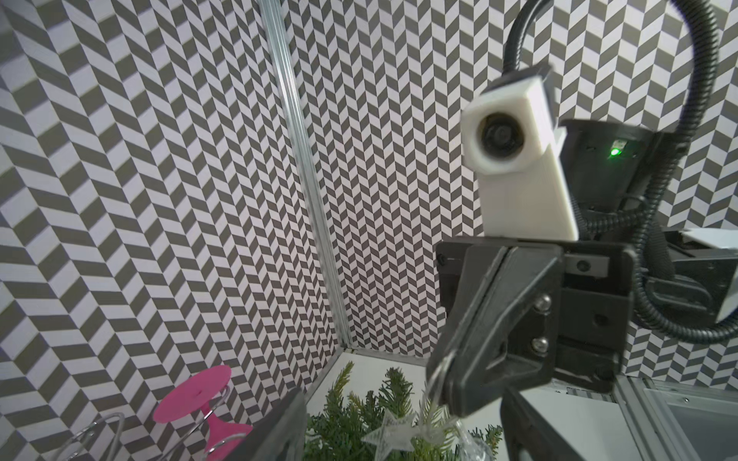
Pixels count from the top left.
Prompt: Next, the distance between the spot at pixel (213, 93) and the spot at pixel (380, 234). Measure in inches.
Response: Straight line: 17.5 inches.

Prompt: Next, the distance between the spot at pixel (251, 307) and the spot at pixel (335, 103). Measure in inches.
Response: Straight line: 18.5 inches.

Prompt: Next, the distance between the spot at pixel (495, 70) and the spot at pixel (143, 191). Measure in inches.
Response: Straight line: 24.0 inches.

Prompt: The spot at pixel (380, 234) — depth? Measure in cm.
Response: It's roughly 68.3 centimeters from the lens.

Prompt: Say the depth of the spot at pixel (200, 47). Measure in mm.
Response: It's 431 millimeters away.

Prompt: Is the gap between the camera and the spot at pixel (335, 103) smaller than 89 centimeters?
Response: Yes.

